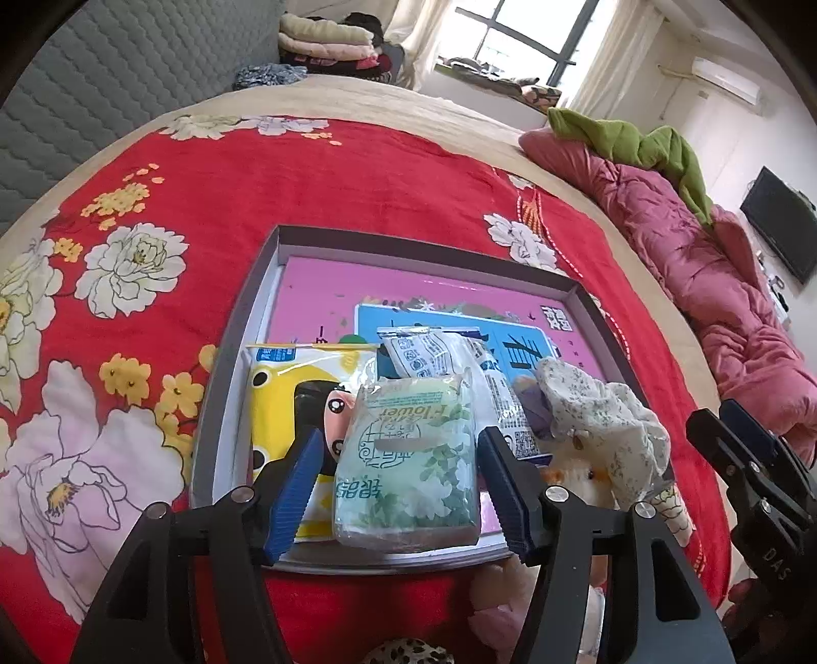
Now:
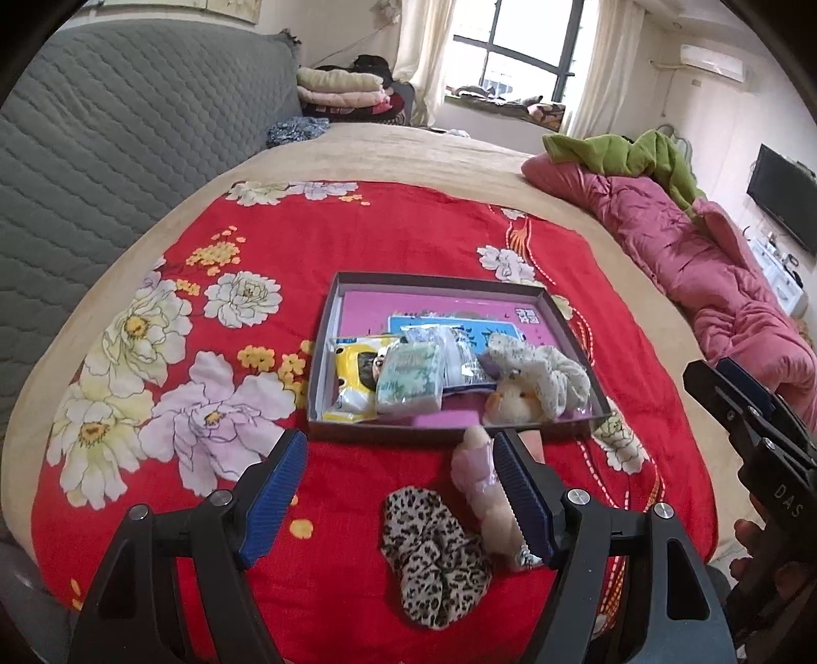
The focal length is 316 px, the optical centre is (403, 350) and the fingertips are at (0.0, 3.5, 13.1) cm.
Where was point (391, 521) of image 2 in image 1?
out of view
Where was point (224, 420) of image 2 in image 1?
[70, 507]
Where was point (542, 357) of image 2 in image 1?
[632, 417]
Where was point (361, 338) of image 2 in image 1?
[305, 351]
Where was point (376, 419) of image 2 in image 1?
[330, 543]
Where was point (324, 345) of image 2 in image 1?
[237, 355]
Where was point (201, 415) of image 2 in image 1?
[45, 486]
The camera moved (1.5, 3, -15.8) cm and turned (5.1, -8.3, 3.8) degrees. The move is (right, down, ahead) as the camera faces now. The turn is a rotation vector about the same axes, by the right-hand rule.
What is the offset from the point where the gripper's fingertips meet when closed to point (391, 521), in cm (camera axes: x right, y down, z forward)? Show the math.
Same point in image 1: out of view, so can't triangulate
Depth: about 21.3 cm
Right of the camera: about -0.9 cm
Down from the camera: about 12.9 cm
From the fingertips = (right, down, depth) - fingertips = (-0.9, 12.9, 21.3) - (0.0, 3.5, 13.1) = (-0.9, 9.4, 8.2) cm
Would the fingertips close on that exact spot? no
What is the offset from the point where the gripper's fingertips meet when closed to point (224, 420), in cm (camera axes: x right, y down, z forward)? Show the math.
Same point in image 1: (70, 507)
Lens distortion: too large to triangulate
Depth: about 23.9 cm
Right of the camera: about -15.6 cm
Down from the camera: about 6.1 cm
From the fingertips = (right, down, depth) - fingertips = (-15.6, 6.1, 23.9) - (0.0, 3.5, 13.1) = (-15.6, 2.6, 10.8) cm
Would the fingertips close on that exact spot? no
